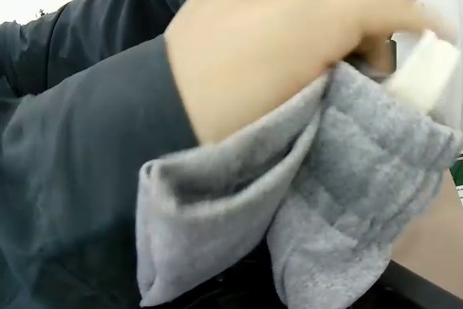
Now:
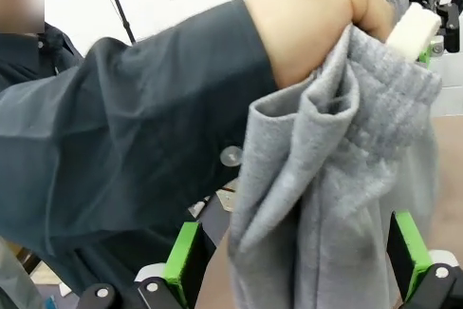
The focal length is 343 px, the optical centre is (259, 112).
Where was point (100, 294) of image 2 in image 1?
on the gripper
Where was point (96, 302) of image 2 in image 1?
on the gripper
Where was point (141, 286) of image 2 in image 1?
on the gripper
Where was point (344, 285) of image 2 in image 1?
out of view
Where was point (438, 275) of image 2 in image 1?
on the gripper
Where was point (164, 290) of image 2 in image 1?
on the gripper
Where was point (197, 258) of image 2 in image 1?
on the gripper
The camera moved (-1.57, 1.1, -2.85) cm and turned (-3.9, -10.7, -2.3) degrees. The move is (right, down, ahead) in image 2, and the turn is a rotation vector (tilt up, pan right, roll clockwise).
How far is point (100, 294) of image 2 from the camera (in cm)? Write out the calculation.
In image 1: it moves with the camera, so can't triangulate
Depth by eye ≈ 8.5 cm
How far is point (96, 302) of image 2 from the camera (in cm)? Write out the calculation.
In image 1: it moves with the camera, so can't triangulate
Depth by eye ≈ 8.0 cm
